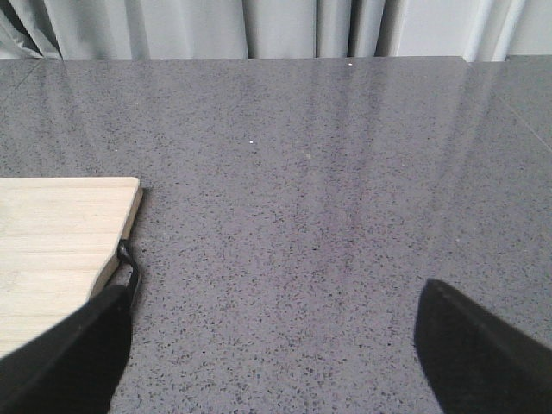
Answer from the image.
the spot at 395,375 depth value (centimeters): 28.6
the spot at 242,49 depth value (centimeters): 68.2
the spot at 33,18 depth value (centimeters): 62.6
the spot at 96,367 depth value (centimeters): 9.2
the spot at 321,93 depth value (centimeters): 59.8
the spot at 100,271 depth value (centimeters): 32.8
